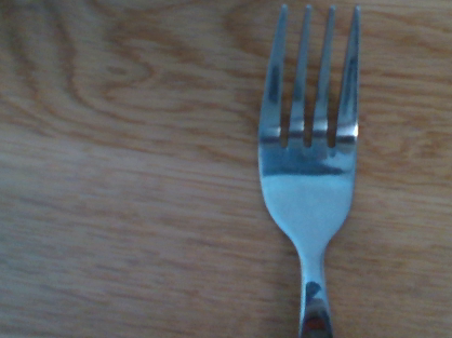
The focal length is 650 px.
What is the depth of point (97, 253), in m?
0.180
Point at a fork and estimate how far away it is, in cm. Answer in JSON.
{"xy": [308, 176], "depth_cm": 17.8}
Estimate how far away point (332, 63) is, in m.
0.188
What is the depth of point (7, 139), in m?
0.185
